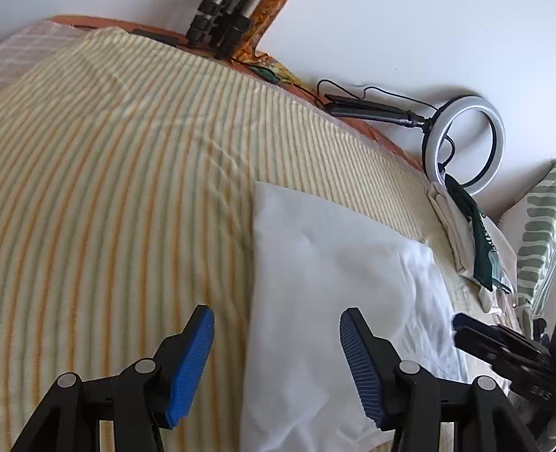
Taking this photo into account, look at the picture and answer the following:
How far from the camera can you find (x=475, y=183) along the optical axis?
0.54 metres

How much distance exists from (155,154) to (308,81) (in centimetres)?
35.0

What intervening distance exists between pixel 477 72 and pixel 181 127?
56.0 centimetres

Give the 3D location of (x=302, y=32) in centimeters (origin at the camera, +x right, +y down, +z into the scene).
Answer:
(3.9, -30.4, 35.7)

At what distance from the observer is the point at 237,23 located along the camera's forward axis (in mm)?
296

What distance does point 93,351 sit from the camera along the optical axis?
9.8 centimetres

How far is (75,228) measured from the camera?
0.12 m

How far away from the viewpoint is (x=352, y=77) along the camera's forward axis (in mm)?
426

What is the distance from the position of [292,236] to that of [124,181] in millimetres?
120

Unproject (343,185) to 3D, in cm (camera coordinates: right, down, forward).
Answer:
(7.2, -4.5, 29.5)

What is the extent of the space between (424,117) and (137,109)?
1.693ft

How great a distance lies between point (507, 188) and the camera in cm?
67.3

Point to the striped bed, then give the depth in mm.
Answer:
[71, 191], 132 mm

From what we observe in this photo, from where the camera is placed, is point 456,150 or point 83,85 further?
point 456,150

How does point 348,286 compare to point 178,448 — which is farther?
point 348,286

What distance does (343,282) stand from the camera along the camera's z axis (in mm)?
195

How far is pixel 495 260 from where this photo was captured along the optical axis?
0.39 meters

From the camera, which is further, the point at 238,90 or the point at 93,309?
the point at 238,90
